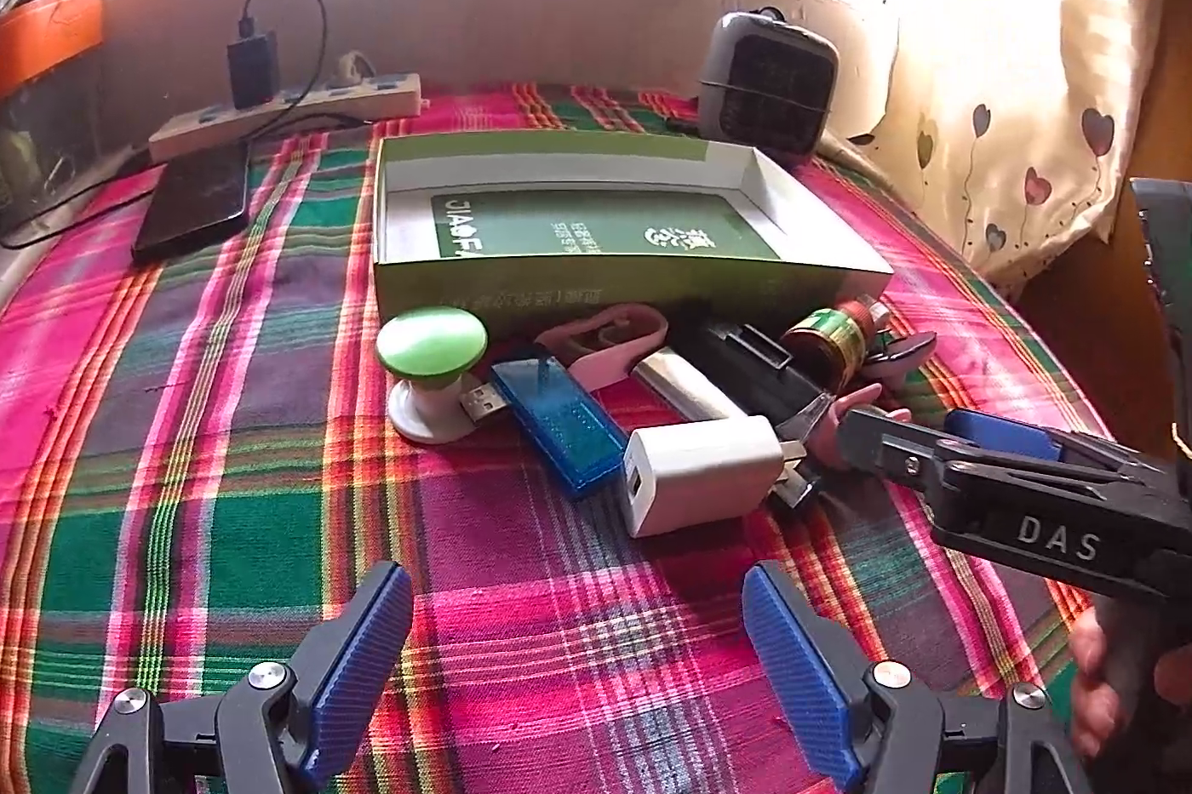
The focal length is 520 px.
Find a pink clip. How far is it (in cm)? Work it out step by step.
Location: (601, 348)
Opposite edges: (595, 314), (618, 379)
Apparent size = sqrt((618 - 595)^2 + (379 - 314)^2) = 69 px
Physical size: about 2.6 cm
Distance = focal length * physical size / apparent size = 520 * 2.6 / 69 = 19.6 cm
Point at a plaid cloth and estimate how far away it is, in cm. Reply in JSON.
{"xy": [166, 475], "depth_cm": 13.8}
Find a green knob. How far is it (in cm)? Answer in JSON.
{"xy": [426, 348], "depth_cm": 14.7}
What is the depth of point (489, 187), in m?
0.280
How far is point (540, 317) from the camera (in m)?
0.193
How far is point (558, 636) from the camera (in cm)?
13.0
